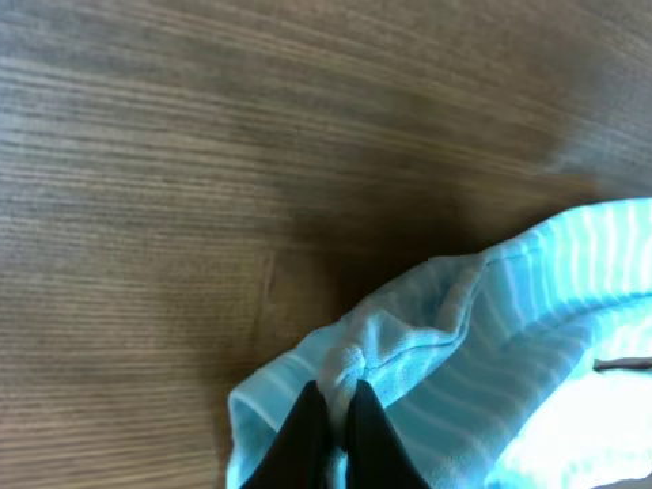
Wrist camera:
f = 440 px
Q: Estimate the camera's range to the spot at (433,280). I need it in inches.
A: 6.8 in
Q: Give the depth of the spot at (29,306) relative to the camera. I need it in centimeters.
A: 13.0 cm
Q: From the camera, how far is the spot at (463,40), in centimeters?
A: 16.2 cm
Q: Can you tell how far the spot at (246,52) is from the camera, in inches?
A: 5.3 in
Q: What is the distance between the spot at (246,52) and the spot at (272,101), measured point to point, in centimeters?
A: 1.6 cm
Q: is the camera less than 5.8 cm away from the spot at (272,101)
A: no
